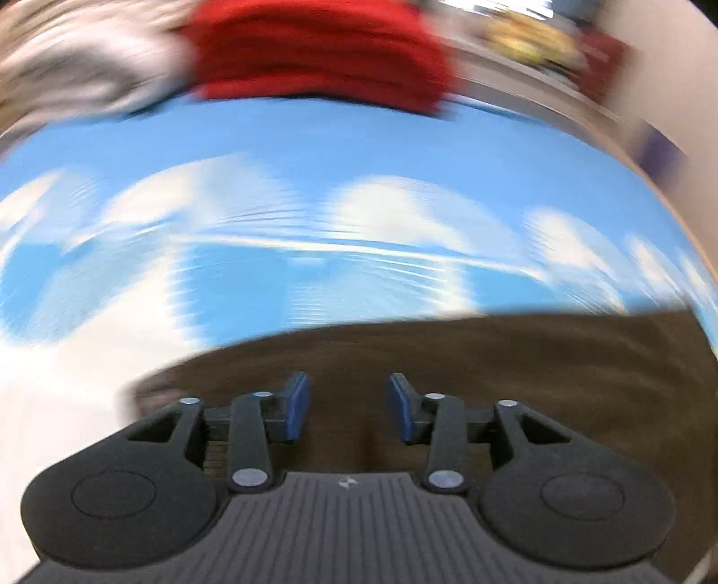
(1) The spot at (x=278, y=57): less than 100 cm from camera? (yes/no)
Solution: Yes
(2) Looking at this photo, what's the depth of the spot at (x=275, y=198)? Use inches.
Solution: 15.1 in
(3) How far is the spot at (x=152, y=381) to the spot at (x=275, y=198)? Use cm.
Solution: 26.0 cm
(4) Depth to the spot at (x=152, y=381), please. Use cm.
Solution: 20.4 cm
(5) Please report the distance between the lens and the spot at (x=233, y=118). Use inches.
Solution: 19.8 in
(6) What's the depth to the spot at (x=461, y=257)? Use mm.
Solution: 376 mm
